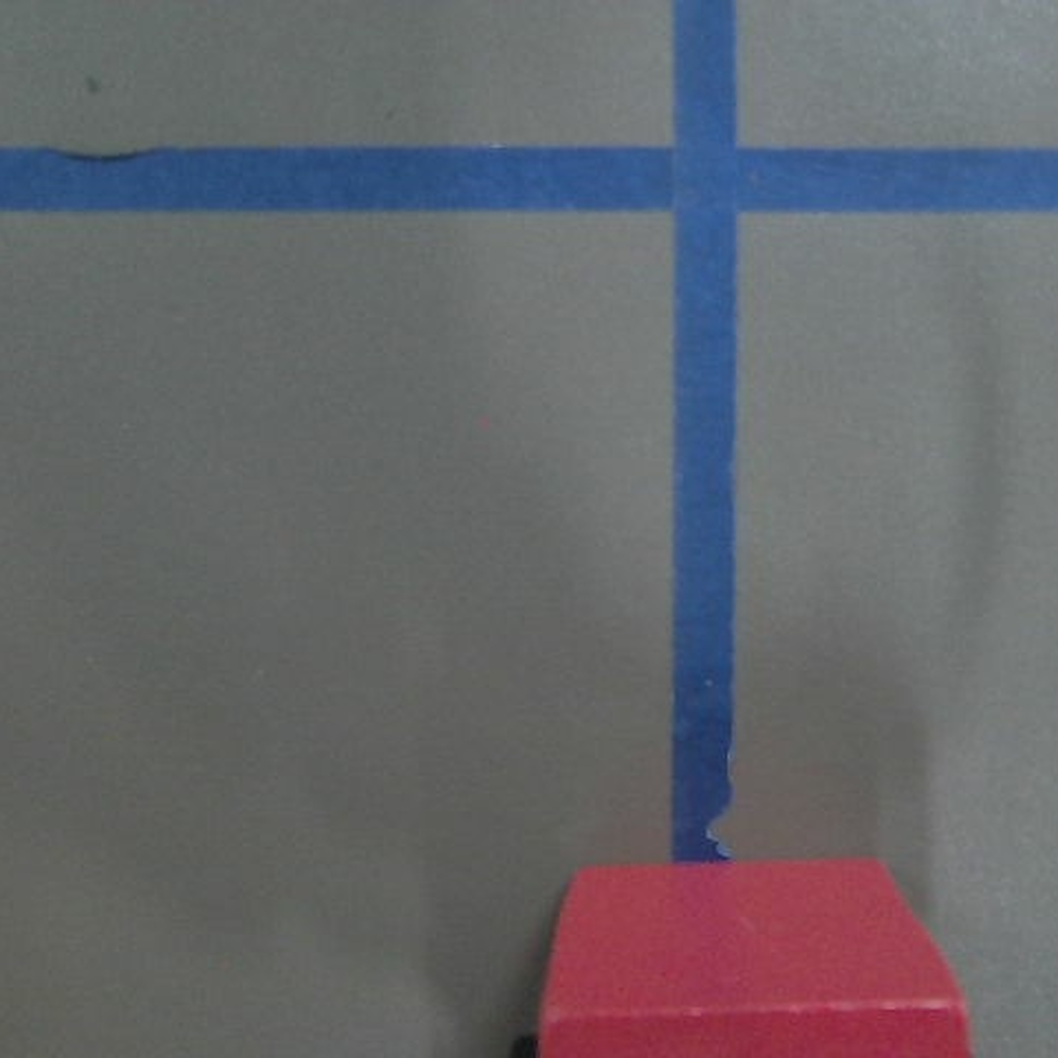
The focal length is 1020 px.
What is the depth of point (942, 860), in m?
0.169
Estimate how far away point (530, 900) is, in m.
0.169
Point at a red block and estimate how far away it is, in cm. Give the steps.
Location: (746, 957)
Edge pixels: (549, 958), (942, 958)
Span in the image = 942 - 549 = 393 px
True span: about 5.1 cm
Depth = focal length * true span / span in the image = 1020 * 5.1 / 393 = 13.2 cm
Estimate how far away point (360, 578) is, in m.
0.167
